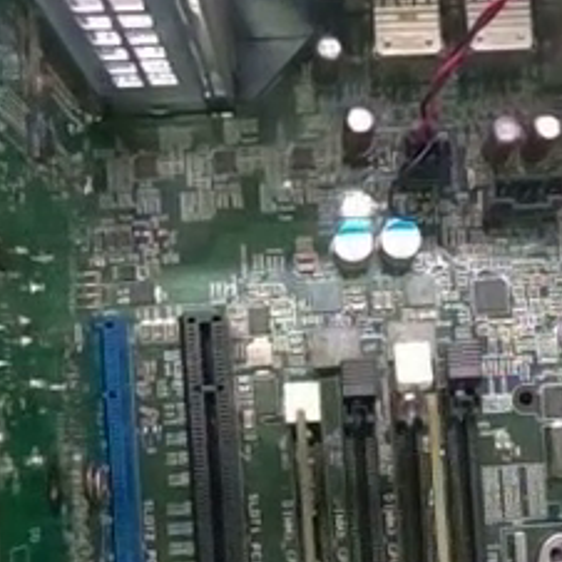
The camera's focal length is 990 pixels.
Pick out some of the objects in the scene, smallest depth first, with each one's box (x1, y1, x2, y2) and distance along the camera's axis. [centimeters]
1. cylindrical capacitor: [341, 104, 378, 164], 19.0 cm
2. cylindrical capacitor: [482, 114, 525, 167], 19.2 cm
3. cylindrical capacitor: [378, 216, 423, 271], 19.4 cm

